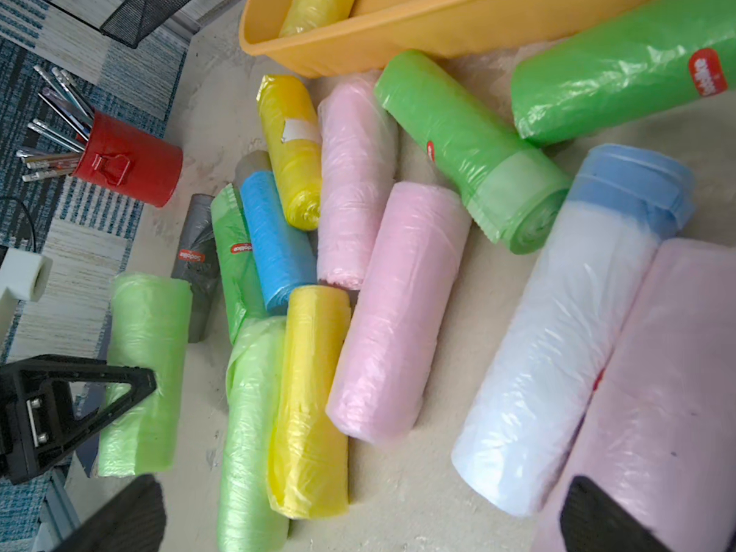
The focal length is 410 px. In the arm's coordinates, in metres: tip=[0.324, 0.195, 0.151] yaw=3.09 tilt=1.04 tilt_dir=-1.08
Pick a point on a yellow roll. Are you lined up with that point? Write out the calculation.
Yellow roll: pixel (310, 447)
Spot straight below the gripper: (530, 477)
Error right in the picture ≈ -0.134 m
Error up in the picture ≈ 0.009 m
Picture right, in the arm's axes = (cos(yaw), sin(yaw)) = (cos(3.09), sin(3.09)) = (-0.999, 0.052)
Picture up, in the arm's axes = (-sin(yaw), cos(yaw)) = (-0.052, -0.999)
Move = error right × picture right + error up × picture up = -0.134 × (-0.999, 0.052) + 0.009 × (-0.052, -0.999) = (0.133, -0.016) m
Goal = tip + move = (0.324, 0.195) + (0.133, -0.016) = (0.457, 0.179) m
Distance to move = √(0.133² + (-0.016)²) = 0.134 m
Lined up (within 0.02 m)? 0.134 ≥ 0.02, so no
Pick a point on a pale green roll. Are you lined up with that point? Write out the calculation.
Pale green roll: pixel (253, 531)
Spot straight below the gripper: (530, 477)
Error right in the picture ≈ -0.187 m
Error up in the picture ≈ -0.040 m
Picture right, in the arm's axes = (cos(yaw), sin(yaw)) = (cos(3.09), sin(3.09)) = (-0.999, 0.052)
Picture up, in the arm's axes = (-sin(yaw), cos(yaw)) = (-0.052, -0.999)
Move = error right × picture right + error up × picture up = -0.187 × (-0.999, 0.052) + (-0.040) × (-0.052, -0.999) = (0.189, 0.030) m
Goal = tip + move = (0.324, 0.195) + (0.189, 0.030) = (0.513, 0.225) m
Distance to move = √(0.189² + 0.030²) = 0.191 m
Lined up (within 0.02 m)? 0.191 ≥ 0.02, so no
